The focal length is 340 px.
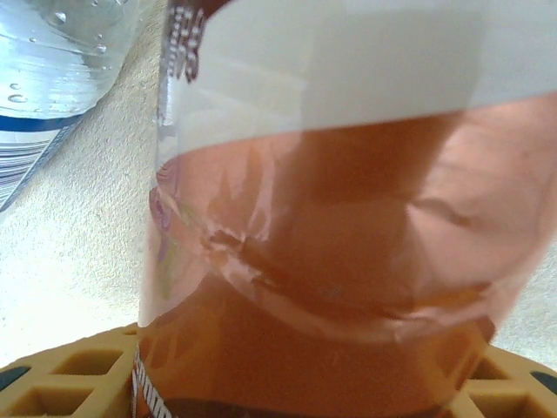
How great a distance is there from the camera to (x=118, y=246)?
11.2 cm

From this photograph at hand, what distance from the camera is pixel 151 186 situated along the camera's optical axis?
105 mm

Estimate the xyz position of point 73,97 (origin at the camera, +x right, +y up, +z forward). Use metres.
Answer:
(-0.046, 0.025, 0.077)

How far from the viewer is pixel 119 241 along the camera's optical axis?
0.112m

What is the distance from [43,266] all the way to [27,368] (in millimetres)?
72

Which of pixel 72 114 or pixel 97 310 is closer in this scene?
pixel 72 114

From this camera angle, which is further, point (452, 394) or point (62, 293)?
point (62, 293)

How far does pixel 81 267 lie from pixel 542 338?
14.1 centimetres

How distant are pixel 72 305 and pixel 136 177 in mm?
55

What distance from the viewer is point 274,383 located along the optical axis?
4.7cm

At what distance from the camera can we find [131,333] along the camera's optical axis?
0.075 meters

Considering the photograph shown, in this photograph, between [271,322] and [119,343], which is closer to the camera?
[271,322]

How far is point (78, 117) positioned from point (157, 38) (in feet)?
0.103

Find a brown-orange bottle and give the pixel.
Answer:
[331,262]

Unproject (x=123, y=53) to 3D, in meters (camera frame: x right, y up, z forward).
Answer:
(-0.038, 0.038, 0.085)

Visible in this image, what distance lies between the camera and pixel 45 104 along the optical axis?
0.232ft

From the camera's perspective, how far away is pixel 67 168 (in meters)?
0.111

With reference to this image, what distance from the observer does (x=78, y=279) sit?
0.389 feet
